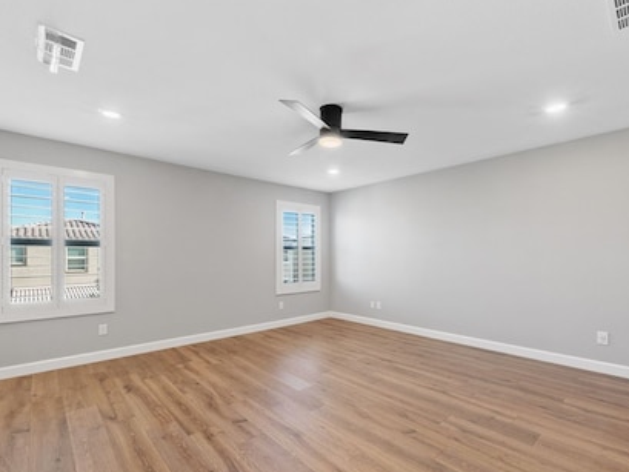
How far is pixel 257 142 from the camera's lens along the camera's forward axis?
381 cm

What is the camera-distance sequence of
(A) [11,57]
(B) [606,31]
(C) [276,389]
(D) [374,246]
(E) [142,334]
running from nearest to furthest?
(B) [606,31]
(A) [11,57]
(C) [276,389]
(E) [142,334]
(D) [374,246]

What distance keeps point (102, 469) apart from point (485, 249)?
4.42 m

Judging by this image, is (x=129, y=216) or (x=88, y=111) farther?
(x=129, y=216)

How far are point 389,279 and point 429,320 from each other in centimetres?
96

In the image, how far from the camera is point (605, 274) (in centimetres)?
328

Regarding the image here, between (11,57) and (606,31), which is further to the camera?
(11,57)

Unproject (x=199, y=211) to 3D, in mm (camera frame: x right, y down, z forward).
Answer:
(-1642, -318, 4884)

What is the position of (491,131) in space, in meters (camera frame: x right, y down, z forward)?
(1.86, -1.06, 3.37)

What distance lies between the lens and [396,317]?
5.28 metres

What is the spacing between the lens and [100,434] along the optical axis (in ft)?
7.55

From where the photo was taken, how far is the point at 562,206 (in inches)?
143

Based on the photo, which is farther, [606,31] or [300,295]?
[300,295]

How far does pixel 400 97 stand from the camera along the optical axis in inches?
106

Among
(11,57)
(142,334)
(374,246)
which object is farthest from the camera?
(374,246)

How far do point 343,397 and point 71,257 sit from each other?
134 inches

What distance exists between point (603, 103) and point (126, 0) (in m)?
3.54

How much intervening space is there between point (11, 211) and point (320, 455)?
3.89 m

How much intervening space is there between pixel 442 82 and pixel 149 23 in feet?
6.33

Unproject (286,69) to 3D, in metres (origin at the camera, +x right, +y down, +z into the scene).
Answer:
(-0.17, -1.13, 2.35)

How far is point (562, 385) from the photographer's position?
2.93 meters

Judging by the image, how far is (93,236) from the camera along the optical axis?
13.2 feet

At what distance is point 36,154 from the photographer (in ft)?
12.3
